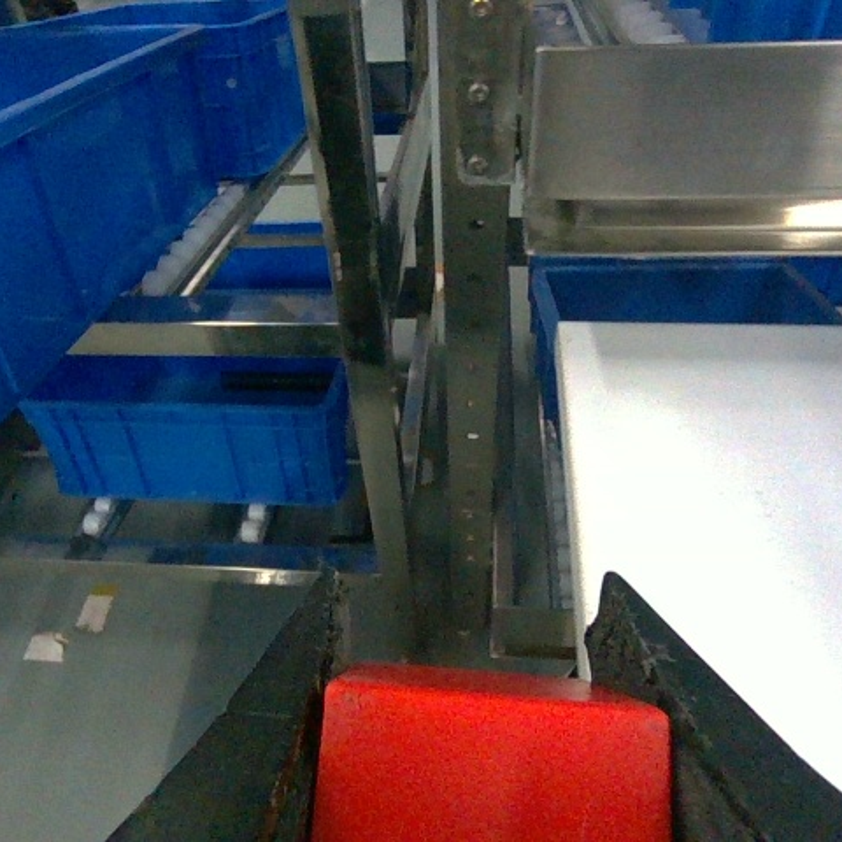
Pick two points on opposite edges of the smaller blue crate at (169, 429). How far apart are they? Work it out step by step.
Physical span: about 41.0 cm
Endpoints: (35, 427), (342, 433)
Span in the image = sqrt((342 - 35)^2 + (433 - 427)^2) = 307 px
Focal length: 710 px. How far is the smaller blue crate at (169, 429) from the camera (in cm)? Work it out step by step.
Depth = focal length * physical span / span in the image = 710 * 41.0 / 307 = 94.8 cm
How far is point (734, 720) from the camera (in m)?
0.07
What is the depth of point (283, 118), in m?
0.92
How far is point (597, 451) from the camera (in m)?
0.40
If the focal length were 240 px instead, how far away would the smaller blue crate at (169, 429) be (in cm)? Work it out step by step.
Depth = focal length * physical span / span in the image = 240 * 41.0 / 307 = 32.1 cm
